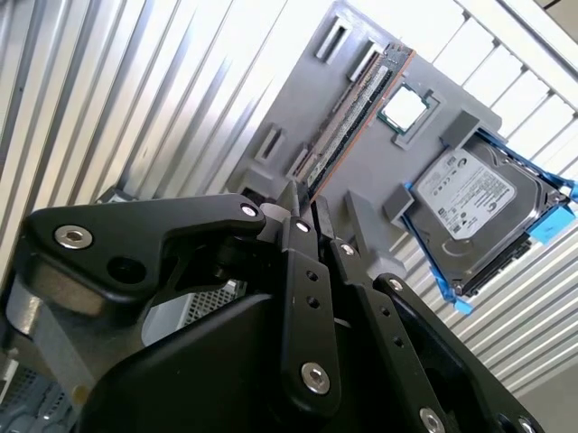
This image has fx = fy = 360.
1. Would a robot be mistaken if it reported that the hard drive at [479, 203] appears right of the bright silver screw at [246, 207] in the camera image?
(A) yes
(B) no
(B) no
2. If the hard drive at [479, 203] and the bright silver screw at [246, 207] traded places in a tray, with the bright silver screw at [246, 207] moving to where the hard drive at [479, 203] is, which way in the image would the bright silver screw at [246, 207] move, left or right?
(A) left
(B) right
(B) right
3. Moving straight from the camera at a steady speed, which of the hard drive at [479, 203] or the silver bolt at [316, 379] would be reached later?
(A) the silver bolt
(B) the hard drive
(B) the hard drive
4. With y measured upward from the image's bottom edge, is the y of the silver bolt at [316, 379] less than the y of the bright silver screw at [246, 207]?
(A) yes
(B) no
(A) yes
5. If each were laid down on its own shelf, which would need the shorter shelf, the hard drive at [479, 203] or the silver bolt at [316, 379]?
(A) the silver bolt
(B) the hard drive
(A) the silver bolt
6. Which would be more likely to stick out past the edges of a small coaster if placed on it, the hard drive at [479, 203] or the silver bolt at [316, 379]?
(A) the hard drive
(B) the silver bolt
(A) the hard drive
